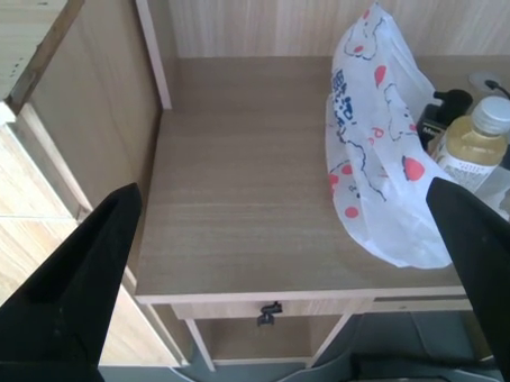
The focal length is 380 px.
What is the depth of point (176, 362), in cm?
96.8
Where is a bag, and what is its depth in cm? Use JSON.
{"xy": [384, 170], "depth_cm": 43.5}
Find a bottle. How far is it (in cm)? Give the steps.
Position in the image: (468, 153)
Endpoints: (457, 118), (502, 157)
Size in pixels = √((502 - 457)² + (157 - 118)²) = 60 px
Physical size ≈ 6.2 cm
Depth = focal length × physical size / size in pixels = 380 × 6.2 / 60 = 39.3 cm
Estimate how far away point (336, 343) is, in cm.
109.8
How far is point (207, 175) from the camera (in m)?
0.547
